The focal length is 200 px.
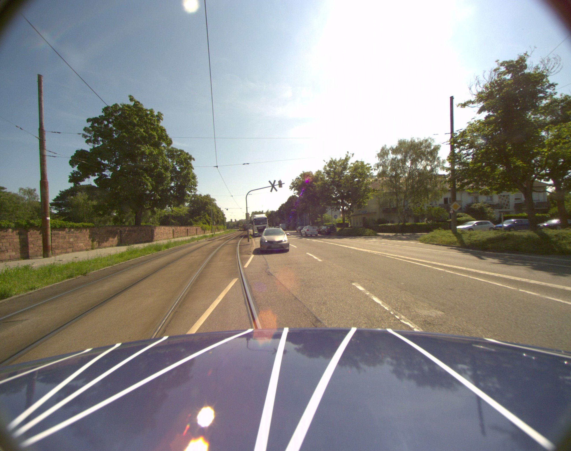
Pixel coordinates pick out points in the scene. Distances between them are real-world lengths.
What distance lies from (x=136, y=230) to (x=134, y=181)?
6.02 meters

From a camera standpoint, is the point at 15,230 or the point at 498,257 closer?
the point at 498,257

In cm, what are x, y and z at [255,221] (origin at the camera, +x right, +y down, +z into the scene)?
(-517, -105, 3354)

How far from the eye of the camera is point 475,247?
10965mm

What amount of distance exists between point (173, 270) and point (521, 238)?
17047 mm

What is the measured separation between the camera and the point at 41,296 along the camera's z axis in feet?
18.2

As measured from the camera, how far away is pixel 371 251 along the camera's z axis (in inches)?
461

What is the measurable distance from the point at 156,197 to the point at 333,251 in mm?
19850

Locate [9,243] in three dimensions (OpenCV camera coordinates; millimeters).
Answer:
(-14678, 823, 10605)

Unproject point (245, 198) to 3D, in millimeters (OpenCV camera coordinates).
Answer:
(-3938, -2862, 19455)

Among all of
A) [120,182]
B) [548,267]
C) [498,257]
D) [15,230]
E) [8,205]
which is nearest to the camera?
[548,267]

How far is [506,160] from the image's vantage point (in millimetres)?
11224

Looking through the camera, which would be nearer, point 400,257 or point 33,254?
point 400,257

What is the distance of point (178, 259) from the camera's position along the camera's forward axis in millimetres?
11223

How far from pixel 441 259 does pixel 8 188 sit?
10790 cm

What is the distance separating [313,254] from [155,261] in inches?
344

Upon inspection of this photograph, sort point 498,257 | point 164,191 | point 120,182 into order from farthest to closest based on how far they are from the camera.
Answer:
point 164,191
point 120,182
point 498,257

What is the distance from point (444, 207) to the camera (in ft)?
92.2

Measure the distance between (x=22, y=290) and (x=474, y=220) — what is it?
39.5 meters

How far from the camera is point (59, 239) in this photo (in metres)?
13.3

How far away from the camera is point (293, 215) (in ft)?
255

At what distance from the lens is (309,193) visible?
40165 millimetres

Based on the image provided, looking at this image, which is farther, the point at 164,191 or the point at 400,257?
the point at 164,191
